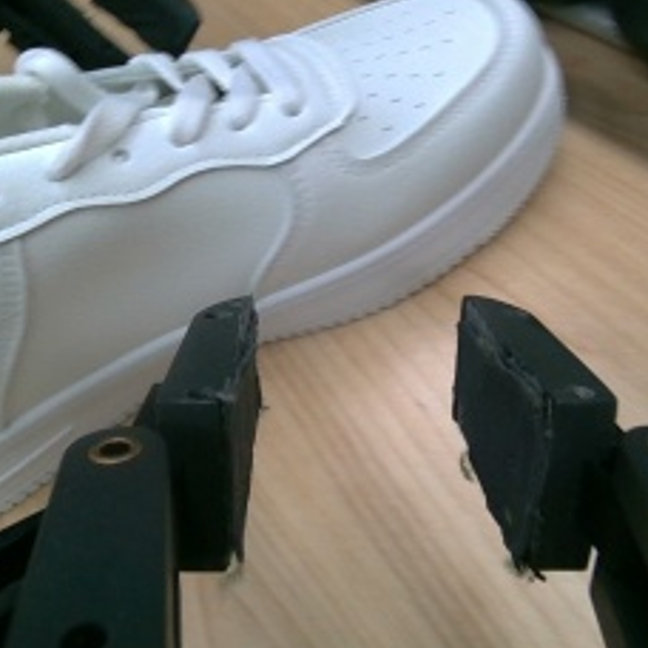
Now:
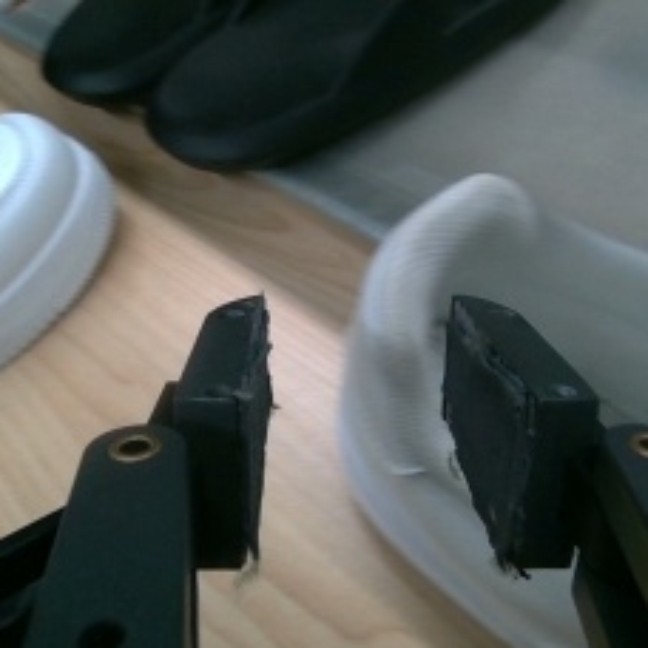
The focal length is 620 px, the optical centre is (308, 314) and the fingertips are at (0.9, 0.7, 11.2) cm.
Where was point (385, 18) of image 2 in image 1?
out of view
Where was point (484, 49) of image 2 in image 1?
out of view
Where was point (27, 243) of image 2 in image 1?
[487, 145]
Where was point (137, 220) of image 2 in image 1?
[568, 146]
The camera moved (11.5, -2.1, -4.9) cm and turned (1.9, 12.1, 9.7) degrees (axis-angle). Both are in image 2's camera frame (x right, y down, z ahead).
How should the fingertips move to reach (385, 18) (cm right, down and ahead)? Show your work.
Match in image 1: out of view, so can't triangulate
Depth: about 26.4 cm
Right of the camera = (x - centre x) * depth / focal length = (385 - 308) * 26.4 / 620 = 3.3 cm
Down from the camera = (y - centre y) * depth / focal length = (18 - 314) * 26.4 / 620 = -12.6 cm
From the fingertips = (right, down, depth) - fingertips = (3.3, -12.6, 26.4) - (0.9, 0.7, 11.2) = (2.4, -13.3, 15.2) cm
Between the fingers? no
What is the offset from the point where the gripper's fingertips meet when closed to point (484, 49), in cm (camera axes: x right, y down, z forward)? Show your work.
Match in image 1: out of view, so can't triangulate
Depth: about 29.5 cm
Right of the camera = (x - centre x) * depth / focal length = (484 - 308) * 29.5 / 620 = 8.4 cm
Down from the camera = (y - centre y) * depth / focal length = (49 - 314) * 29.5 / 620 = -12.6 cm
From the fingertips = (right, down, depth) - fingertips = (8.4, -12.6, 29.5) - (0.9, 0.7, 11.2) = (7.5, -13.3, 18.3) cm
Between the fingers? no
